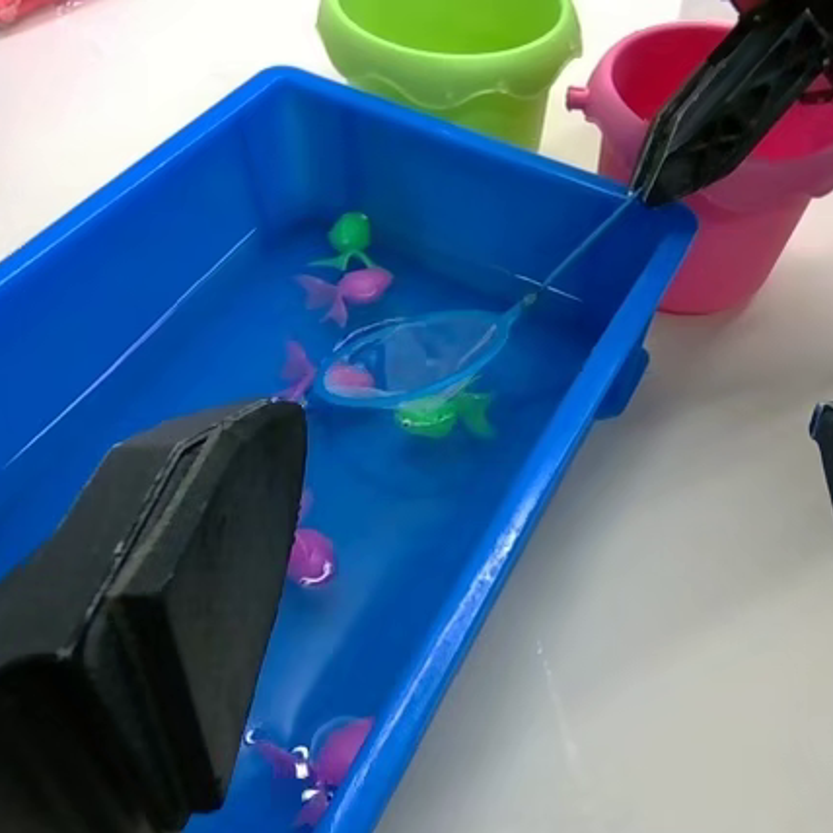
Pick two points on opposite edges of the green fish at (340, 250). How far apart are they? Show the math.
True span ≈ 2.2 cm
Edge pixels: (336, 220), (343, 270)
Apparent span = sqrt((343 - 336)^2 + (270 - 220)^2) = 50 px
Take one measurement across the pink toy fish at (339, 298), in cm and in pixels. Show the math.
True span ≈ 3.4 cm
Edge pixels: (306, 302), (382, 294)
Apparent span = sqrt((382 - 306)^2 + (302 - 294)^2) = 76 px
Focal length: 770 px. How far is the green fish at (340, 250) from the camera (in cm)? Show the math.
Depth = focal length * true span / apparent span = 770 * 2.2 / 50 = 33.9 cm
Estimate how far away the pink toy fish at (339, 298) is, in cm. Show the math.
Depth = focal length * true span / apparent span = 770 * 3.4 / 76 = 34.4 cm
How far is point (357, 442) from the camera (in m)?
0.30
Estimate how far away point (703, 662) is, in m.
0.27
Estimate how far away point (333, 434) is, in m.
0.30
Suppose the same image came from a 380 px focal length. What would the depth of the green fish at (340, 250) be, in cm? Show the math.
Depth = focal length * true span / apparent span = 380 * 2.2 / 50 = 16.7 cm
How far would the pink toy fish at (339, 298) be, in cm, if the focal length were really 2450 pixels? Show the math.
Depth = focal length * true span / apparent span = 2450 * 3.4 / 76 = 109.6 cm
